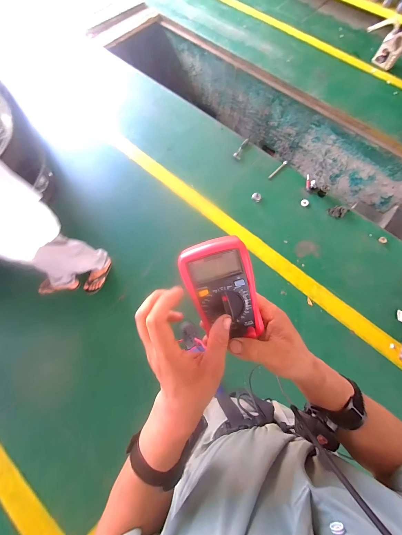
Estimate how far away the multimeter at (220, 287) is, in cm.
28.6
